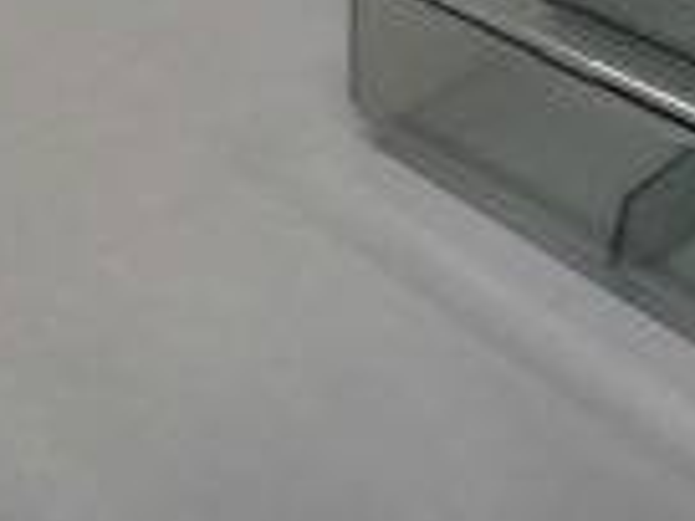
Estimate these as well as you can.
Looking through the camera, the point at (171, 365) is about 7.7 inches away.
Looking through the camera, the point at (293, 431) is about 7.4 inches away.
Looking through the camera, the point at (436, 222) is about 8.8 inches away.
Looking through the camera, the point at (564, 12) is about 10.1 inches away.
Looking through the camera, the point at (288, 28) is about 10.5 inches away.
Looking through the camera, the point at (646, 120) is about 7.0 inches away.
